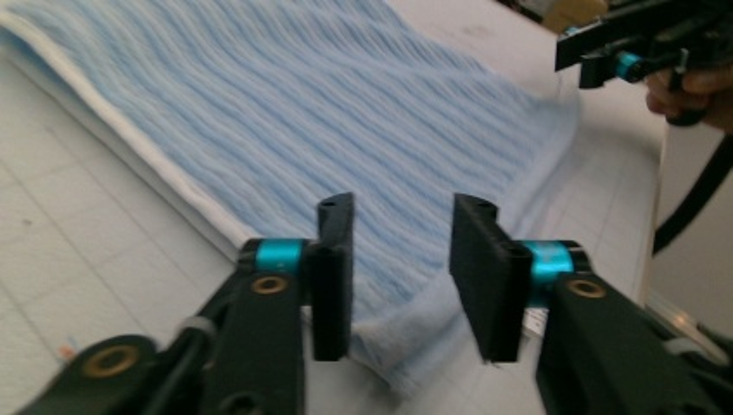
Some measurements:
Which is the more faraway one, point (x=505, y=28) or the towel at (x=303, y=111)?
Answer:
Point (x=505, y=28).
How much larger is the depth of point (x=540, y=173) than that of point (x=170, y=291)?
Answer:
Around 12.1 cm.
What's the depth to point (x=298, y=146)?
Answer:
Around 19.3 cm.
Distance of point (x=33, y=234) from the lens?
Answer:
Around 12.4 cm.
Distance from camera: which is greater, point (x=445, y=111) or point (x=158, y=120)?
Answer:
Point (x=445, y=111).
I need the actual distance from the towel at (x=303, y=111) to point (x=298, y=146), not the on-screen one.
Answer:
Around 3.1 cm.
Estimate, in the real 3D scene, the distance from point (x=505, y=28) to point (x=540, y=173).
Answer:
Around 29.1 cm.
